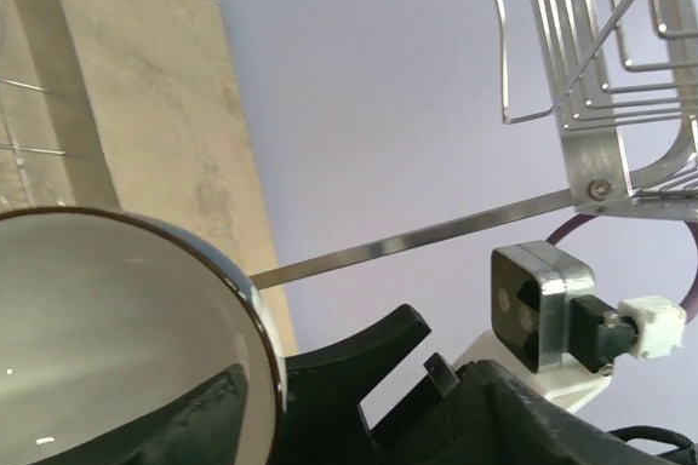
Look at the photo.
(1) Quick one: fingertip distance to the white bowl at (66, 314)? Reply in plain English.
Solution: Straight-line range from the fingertips to the white bowl: 91 mm.
